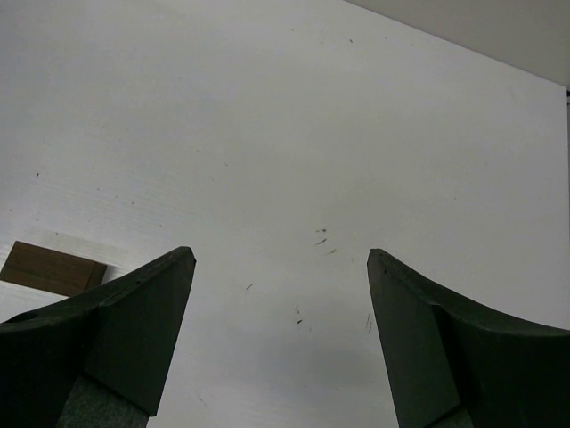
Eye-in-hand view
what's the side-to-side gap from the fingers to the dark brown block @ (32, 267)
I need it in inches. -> Left by 7.3 inches
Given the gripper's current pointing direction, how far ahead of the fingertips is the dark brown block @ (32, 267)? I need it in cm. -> Approximately 4.9 centimetres
